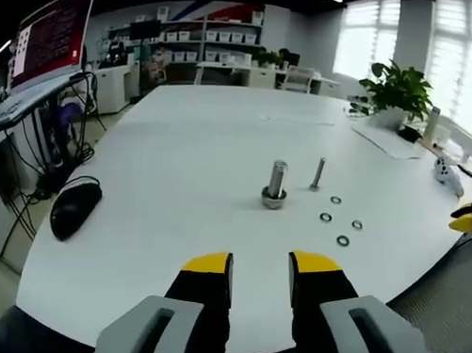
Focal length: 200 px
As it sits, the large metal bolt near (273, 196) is 2.6 inches tall.
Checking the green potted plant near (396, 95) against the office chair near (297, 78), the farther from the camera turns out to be the office chair.
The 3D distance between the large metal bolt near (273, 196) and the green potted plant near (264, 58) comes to 138.9 inches.
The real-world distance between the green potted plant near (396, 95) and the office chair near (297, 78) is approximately 96.8 inches.
